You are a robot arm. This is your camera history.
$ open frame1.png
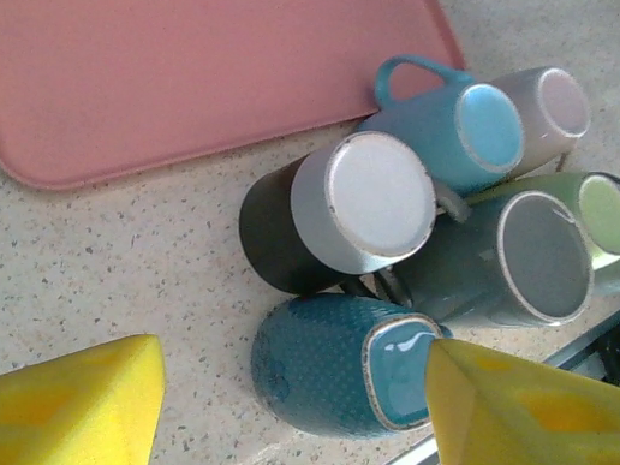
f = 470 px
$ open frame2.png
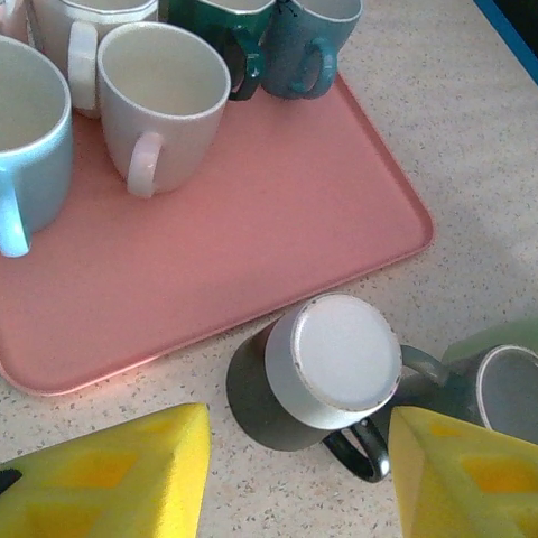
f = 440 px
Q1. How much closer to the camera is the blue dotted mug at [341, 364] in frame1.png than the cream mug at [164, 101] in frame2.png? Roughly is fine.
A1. 8 centimeters

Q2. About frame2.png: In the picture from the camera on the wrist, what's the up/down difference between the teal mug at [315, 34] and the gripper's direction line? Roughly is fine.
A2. up by 8 centimeters

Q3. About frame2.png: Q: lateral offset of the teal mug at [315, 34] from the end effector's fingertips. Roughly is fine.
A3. right by 1 centimeter

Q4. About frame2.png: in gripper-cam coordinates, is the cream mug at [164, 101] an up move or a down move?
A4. up

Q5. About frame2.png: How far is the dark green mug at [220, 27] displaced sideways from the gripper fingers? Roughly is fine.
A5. left by 6 centimeters

